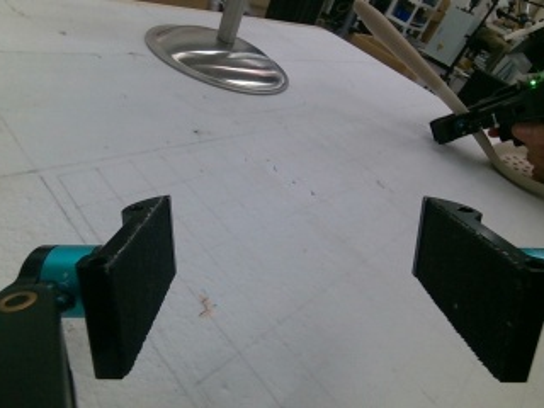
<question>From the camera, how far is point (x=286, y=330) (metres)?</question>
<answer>The camera is 0.160 m from point (x=286, y=330).</answer>
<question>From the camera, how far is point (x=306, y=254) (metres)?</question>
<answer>The camera is 0.203 m from point (x=306, y=254).</answer>
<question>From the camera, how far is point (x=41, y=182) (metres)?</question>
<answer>The camera is 0.170 m from point (x=41, y=182).</answer>
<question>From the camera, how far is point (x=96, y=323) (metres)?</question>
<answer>The camera is 0.068 m from point (x=96, y=323).</answer>
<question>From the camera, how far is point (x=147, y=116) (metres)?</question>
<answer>The camera is 0.247 m from point (x=147, y=116).</answer>
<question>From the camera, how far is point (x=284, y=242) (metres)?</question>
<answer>The camera is 0.204 m from point (x=284, y=242).</answer>
